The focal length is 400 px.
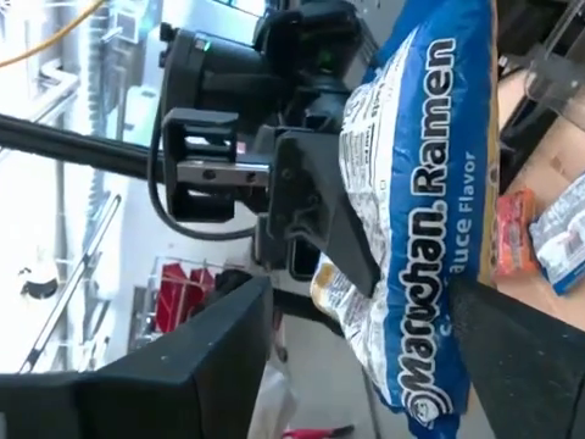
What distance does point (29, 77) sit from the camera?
12.211ft

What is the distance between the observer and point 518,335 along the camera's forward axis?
7.1 centimetres

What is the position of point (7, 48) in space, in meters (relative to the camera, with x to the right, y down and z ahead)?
(-2.283, -1.383, 3.395)

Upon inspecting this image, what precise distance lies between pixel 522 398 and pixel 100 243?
449.8 cm

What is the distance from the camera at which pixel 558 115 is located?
0.56 meters

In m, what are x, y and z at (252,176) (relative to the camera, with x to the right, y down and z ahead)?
(-0.019, -0.021, 0.195)

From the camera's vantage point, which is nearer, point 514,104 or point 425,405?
point 425,405

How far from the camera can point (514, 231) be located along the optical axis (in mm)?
554

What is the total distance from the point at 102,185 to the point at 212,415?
439.1cm

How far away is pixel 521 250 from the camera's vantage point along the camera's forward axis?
537 mm

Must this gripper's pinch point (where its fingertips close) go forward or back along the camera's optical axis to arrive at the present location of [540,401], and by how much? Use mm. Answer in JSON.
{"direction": "back", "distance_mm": 42}

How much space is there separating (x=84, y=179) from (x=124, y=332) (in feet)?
5.34

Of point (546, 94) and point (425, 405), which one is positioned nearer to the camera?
point (425, 405)

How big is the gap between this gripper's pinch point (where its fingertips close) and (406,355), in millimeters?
28

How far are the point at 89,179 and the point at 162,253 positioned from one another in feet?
3.21

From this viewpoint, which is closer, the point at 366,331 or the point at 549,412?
the point at 549,412

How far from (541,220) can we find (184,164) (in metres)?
0.52

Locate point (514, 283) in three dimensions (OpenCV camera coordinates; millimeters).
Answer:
(345, 99, 579)

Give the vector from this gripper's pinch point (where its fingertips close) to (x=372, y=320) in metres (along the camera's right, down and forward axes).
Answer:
(0.005, 0.014, 0.020)

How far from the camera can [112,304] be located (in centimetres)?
426.9

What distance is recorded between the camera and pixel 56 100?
12.357 ft

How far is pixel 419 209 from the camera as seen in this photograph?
110 mm

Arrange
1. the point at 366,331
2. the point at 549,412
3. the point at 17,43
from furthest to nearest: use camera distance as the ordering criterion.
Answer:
the point at 17,43, the point at 366,331, the point at 549,412

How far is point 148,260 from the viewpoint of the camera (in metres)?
4.18

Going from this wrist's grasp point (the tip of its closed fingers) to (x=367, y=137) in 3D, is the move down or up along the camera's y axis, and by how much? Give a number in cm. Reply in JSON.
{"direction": "up", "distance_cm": 4.6}

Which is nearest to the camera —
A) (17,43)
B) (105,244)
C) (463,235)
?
(463,235)

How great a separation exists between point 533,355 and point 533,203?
0.59 m
